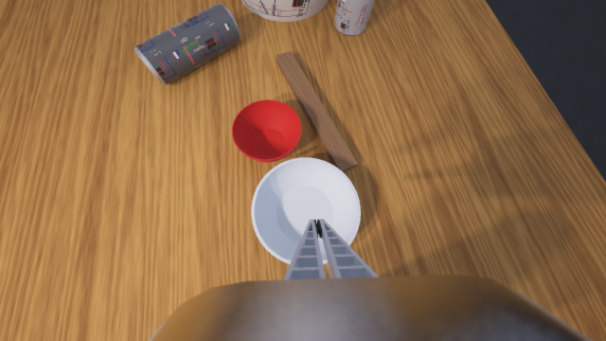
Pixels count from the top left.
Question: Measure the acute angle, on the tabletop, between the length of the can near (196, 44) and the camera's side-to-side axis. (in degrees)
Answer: 42°

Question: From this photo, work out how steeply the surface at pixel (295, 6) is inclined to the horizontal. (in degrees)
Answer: 73°

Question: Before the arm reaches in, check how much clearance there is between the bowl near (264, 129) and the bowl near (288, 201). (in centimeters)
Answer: 0.5 centimeters

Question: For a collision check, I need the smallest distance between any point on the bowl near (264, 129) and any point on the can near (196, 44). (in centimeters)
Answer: 11.6 centimeters

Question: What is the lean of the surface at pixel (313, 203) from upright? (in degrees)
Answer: 90°

